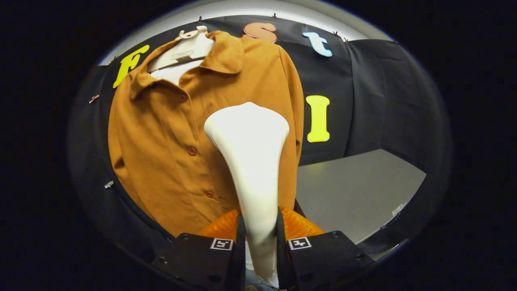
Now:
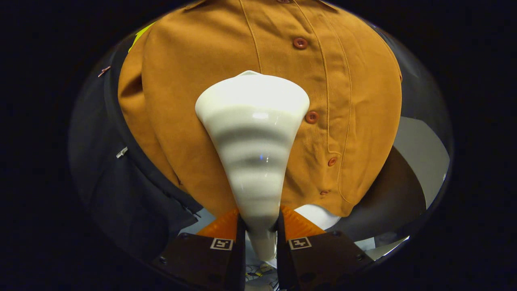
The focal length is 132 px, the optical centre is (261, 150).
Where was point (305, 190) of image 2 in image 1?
hidden
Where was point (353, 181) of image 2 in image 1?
hidden
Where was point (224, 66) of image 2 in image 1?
[160, 169]
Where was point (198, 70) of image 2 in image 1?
[150, 169]
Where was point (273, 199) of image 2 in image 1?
moved
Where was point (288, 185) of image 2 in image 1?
hidden
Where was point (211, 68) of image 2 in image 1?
[155, 169]
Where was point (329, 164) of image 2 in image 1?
hidden
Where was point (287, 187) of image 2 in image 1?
hidden
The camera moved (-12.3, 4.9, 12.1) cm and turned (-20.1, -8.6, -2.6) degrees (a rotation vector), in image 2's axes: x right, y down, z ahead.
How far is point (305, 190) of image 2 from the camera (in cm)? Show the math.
Match in image 1: hidden, so can't triangulate
Depth ≈ 20.0 cm
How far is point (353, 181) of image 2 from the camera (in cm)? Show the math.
Match in image 1: hidden, so can't triangulate
Depth ≈ 19.2 cm
